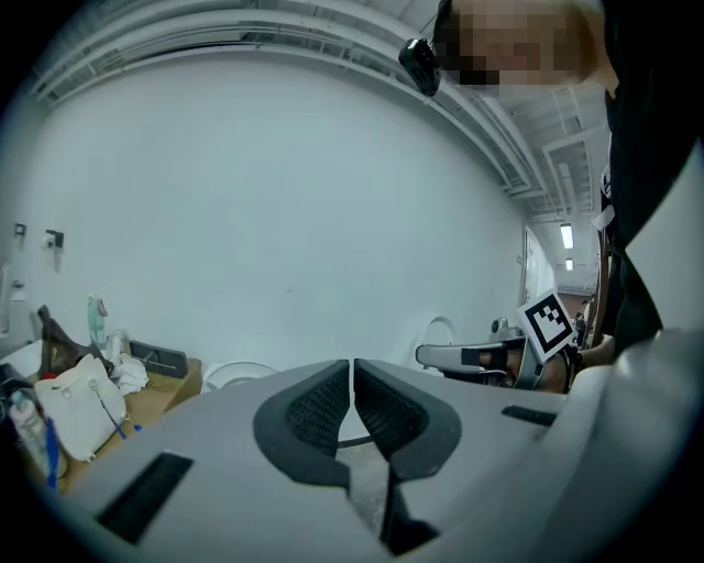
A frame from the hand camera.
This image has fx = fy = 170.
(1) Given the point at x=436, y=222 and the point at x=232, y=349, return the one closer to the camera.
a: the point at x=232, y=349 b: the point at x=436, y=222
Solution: a
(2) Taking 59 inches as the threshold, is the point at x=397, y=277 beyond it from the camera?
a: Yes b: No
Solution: b
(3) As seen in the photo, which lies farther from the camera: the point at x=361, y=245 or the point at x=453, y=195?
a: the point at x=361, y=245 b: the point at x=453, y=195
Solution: b
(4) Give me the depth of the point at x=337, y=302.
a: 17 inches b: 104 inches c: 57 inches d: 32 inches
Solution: d
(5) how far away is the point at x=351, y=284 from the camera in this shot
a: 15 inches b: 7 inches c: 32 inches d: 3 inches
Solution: c
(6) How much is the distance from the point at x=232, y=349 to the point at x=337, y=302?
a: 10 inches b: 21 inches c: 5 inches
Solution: b
